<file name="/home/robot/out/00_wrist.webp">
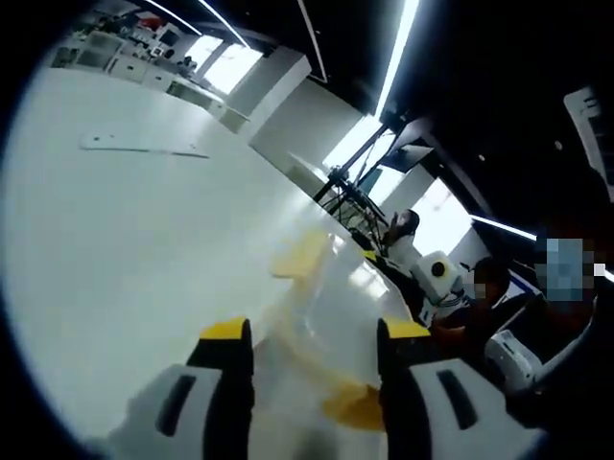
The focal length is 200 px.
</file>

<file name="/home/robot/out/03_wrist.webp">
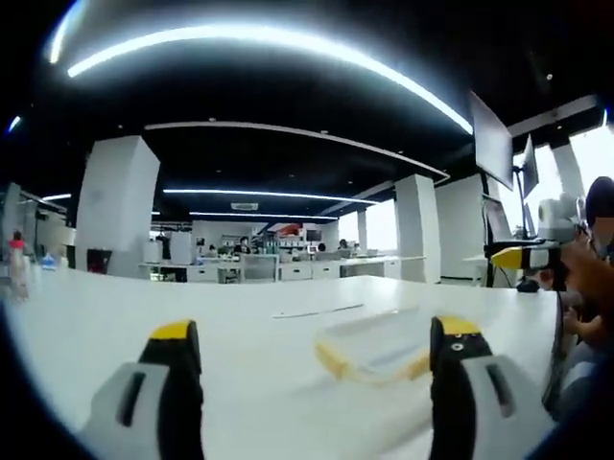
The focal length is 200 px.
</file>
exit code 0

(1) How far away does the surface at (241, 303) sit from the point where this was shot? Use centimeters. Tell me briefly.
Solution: Roughly 62.2 cm.
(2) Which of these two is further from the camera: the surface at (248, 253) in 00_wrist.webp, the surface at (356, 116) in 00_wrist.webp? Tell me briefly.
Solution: The more distant is the surface at (356, 116) in 00_wrist.webp.
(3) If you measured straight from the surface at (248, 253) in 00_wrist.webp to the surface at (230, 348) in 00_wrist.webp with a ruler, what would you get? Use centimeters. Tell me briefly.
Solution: My estimate is 16.3 cm.
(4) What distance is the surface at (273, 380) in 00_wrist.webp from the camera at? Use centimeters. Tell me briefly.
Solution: Somewhere near 10.8 cm.
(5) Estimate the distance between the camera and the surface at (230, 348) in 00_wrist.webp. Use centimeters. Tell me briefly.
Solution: I'd estimate 7.4 cm.
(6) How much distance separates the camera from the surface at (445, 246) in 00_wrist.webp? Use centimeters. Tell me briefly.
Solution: Close to 450.8 cm.
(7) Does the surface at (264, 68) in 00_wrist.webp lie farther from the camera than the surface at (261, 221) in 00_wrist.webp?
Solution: Yes.
